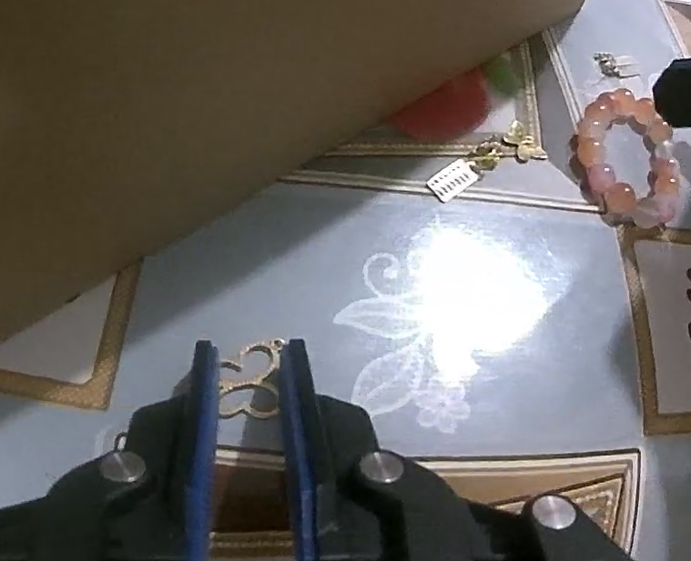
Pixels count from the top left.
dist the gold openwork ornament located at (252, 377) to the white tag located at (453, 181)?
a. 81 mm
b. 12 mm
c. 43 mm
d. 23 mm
a
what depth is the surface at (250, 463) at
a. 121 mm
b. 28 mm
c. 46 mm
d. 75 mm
a
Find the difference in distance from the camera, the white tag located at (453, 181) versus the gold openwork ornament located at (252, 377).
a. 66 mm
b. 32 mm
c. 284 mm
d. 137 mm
b
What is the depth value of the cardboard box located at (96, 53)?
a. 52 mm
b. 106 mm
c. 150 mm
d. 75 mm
d
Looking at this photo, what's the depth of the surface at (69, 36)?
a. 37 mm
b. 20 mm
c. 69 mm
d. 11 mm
c
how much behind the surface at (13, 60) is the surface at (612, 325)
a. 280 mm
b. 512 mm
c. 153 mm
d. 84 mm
d
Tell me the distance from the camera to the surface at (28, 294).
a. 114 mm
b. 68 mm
a
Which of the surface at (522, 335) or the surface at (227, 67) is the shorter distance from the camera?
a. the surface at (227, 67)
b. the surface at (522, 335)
a
